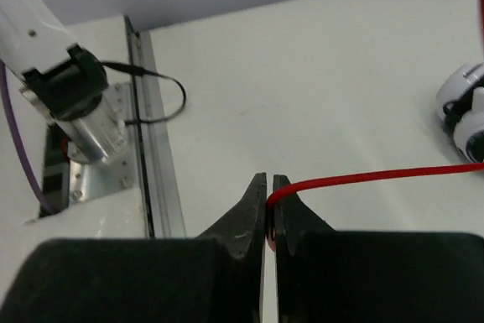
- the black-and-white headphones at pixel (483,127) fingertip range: 34.7 cm
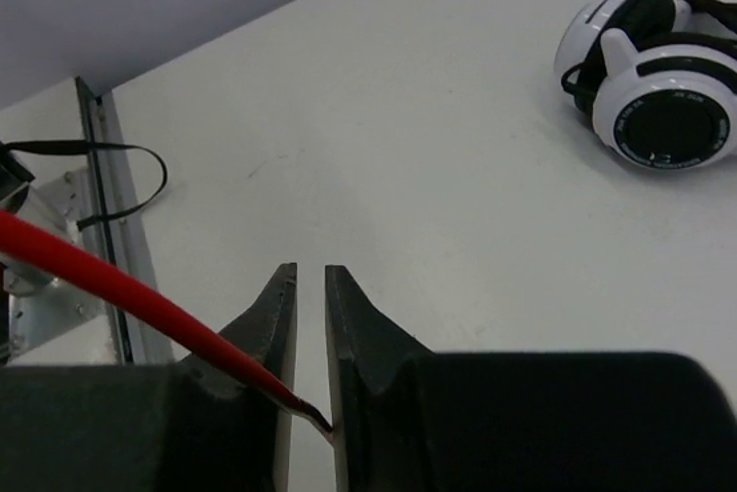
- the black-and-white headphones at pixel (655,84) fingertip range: 30.6 cm
